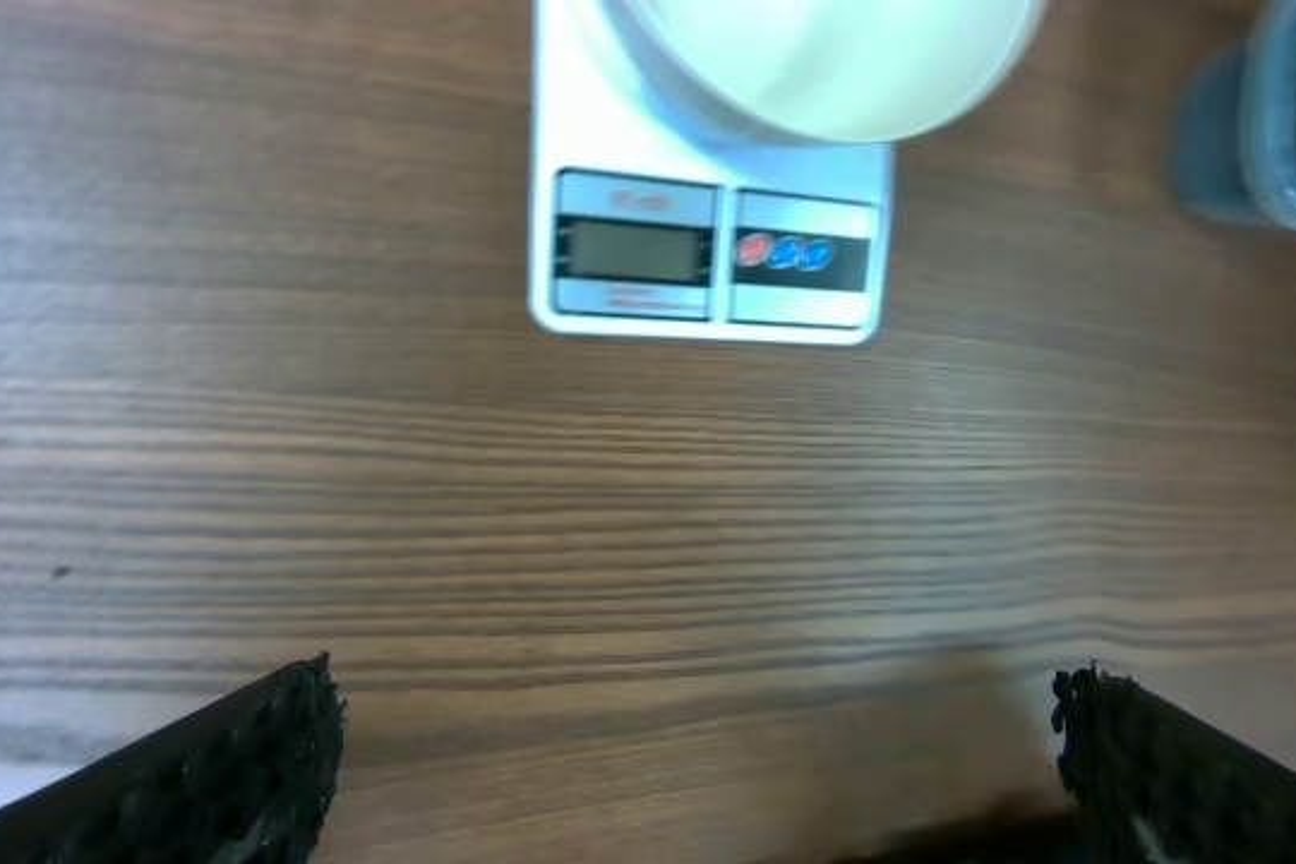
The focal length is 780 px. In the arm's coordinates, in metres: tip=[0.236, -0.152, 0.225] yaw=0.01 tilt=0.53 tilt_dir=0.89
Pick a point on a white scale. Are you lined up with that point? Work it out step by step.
White scale: pixel (709, 229)
Going straight down, the gripper lands at: (514, 482)
Error right in the image ~ 0.076 m
Error up in the image ~ 0.103 m
Image right, in the arm's axes = (cos(yaw), sin(yaw)) = (cos(0.01), sin(0.01)) = (1.000, 0.010)
Image up, in the arm's axes = (-sin(yaw), cos(yaw)) = (-0.010, 1.000)
Move = error right * image right + error up * image up = 0.076 * (1.000, 0.010) + 0.103 * (-0.010, 1.000) = (0.075, 0.104) m
Goal = tip + move = (0.236, -0.152) + (0.075, 0.104) = (0.311, -0.048) m
Distance to move = sqrt(0.075**2 + 0.104**2) = 0.128 m
Lined up (within 0.02 m)? 0.128 >= 0.02, so no
